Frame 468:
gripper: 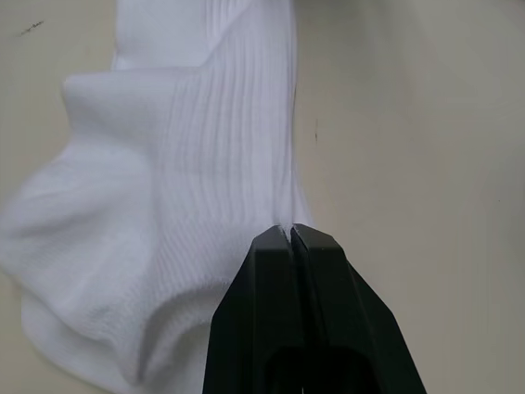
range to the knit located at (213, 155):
11.9 cm
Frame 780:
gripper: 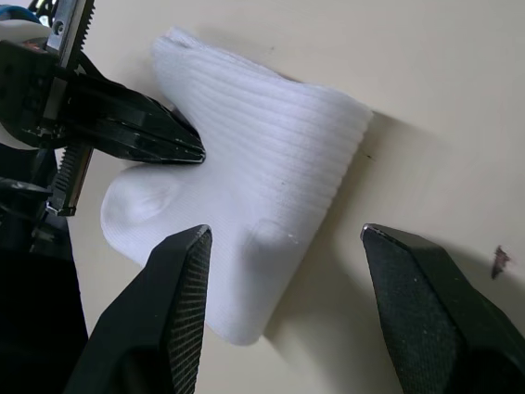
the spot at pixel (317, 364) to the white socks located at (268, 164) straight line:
6.1 cm
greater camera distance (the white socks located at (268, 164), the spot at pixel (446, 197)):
the white socks located at (268, 164)
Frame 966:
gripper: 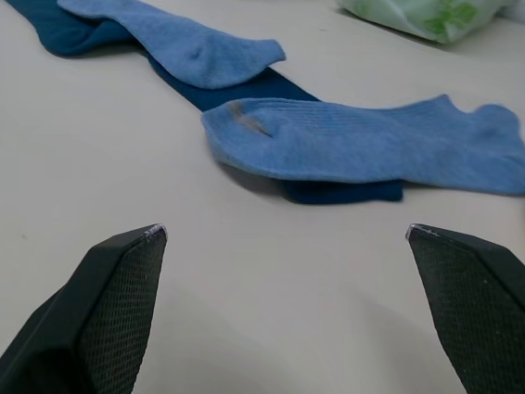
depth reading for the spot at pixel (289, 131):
19.9 cm
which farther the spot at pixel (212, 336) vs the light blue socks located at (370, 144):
the light blue socks located at (370, 144)
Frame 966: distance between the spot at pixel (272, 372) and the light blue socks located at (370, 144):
13.8 cm
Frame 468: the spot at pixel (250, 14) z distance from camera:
15.7 cm
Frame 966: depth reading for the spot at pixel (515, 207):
20.4 cm
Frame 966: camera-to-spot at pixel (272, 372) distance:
11.5 cm
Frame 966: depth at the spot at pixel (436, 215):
18.8 cm
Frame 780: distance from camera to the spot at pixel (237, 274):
12.5 cm
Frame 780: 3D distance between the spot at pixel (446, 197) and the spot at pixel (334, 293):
4.0 cm
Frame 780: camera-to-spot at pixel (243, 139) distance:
12.9 cm
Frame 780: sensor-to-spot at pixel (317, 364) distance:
10.2 cm
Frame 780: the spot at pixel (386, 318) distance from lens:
9.2 cm
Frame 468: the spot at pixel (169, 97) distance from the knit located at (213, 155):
2.9 cm
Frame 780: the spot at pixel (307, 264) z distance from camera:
11.4 cm
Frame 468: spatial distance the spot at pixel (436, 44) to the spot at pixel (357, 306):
16.3 cm
